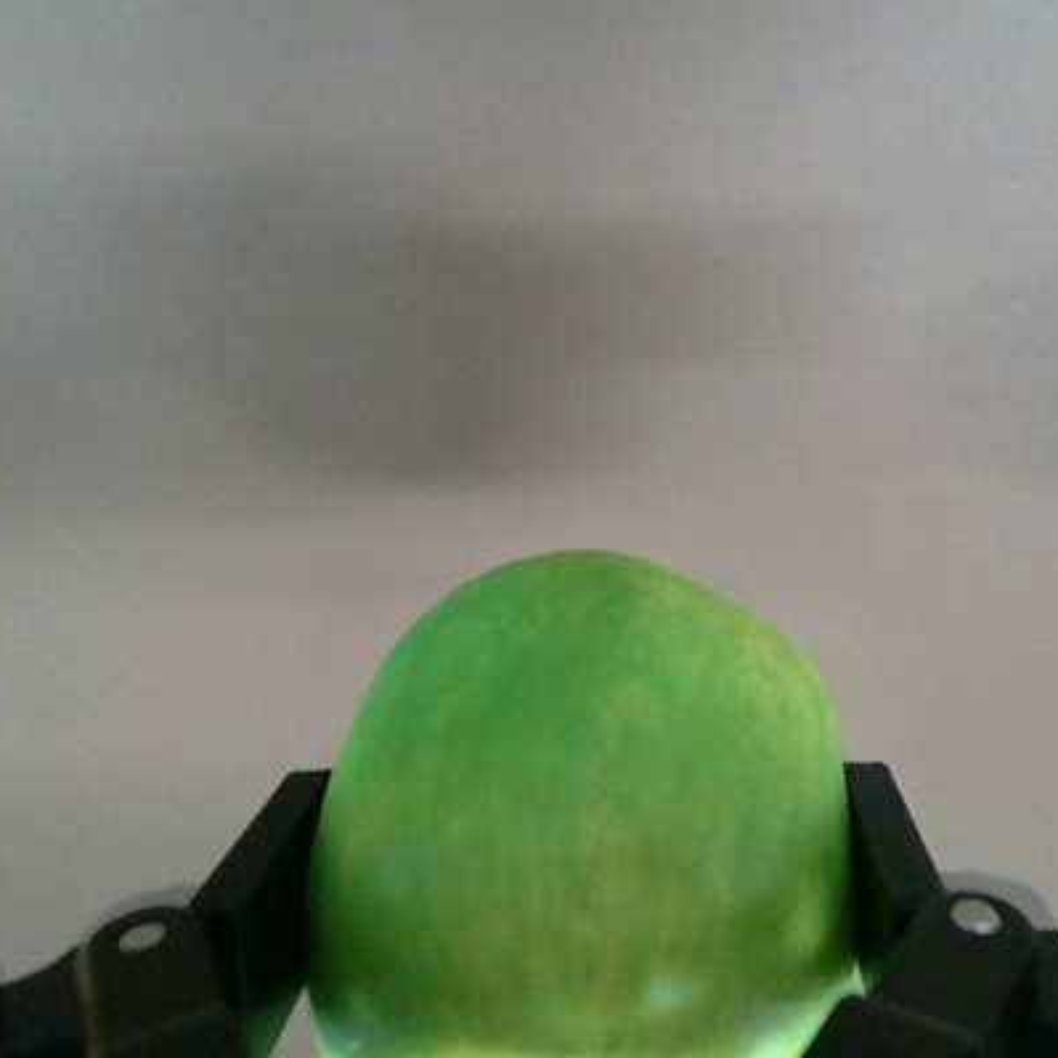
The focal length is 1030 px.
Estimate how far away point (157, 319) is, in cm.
31.8
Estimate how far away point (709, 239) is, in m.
0.29
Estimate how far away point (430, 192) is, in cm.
29.0
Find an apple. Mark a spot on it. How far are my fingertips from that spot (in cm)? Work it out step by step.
Where the fingertips would meet: pixel (588, 799), depth ≈ 16.4 cm
Apple: pixel (582, 844), depth ≈ 11.6 cm
Forward = object depth - fingertip depth = 11.6 - 16.4 = -4.8 cm
Right of the fingertips ≈ 0.2 cm
Down from the fingertips ≈ -1.2 cm
Straight-line distance = √(forward² + right² + down²) = √((-4.8)² + 0.2² + (-1.2)²) = 5.0 cm
